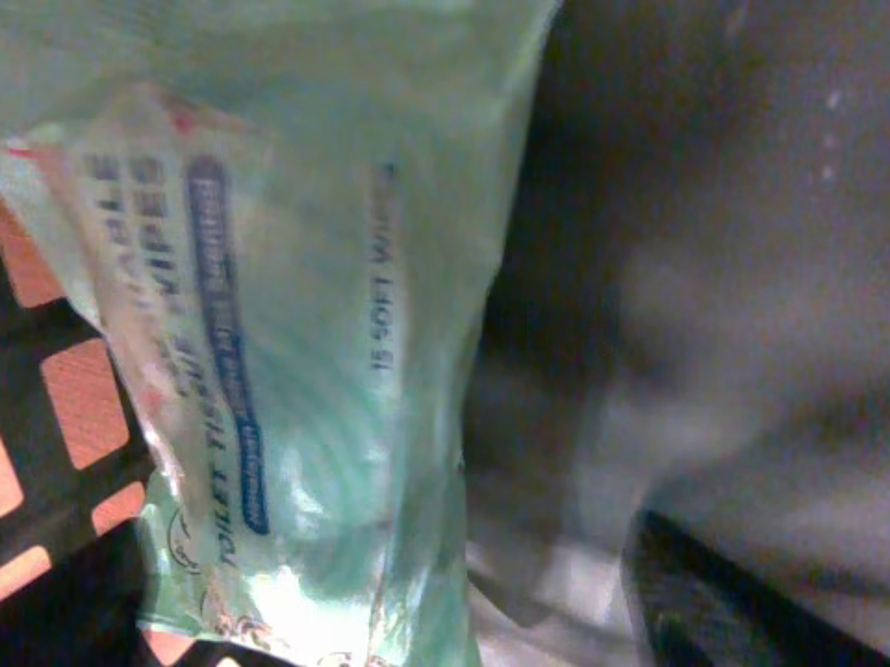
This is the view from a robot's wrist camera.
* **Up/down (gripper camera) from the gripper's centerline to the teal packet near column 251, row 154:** up
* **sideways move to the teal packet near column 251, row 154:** 1.3 centimeters to the left
